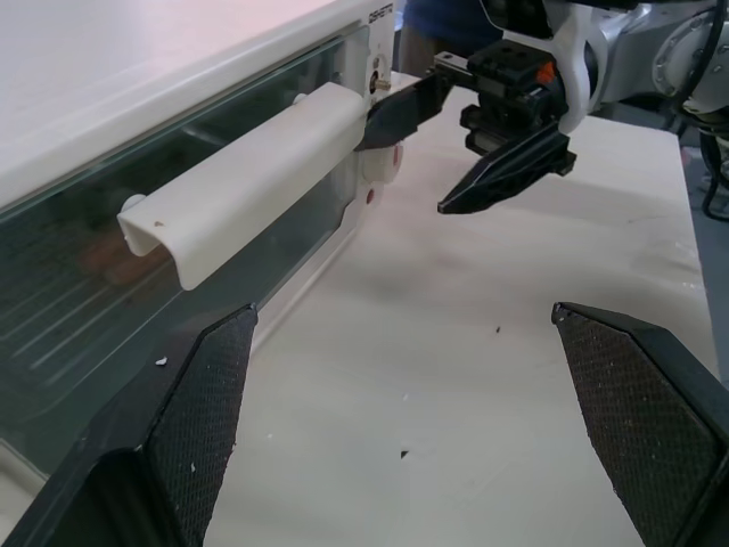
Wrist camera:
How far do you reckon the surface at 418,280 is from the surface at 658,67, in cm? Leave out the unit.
20.8
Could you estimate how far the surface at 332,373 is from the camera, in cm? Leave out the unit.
29.4
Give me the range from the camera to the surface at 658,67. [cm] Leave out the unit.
26.8
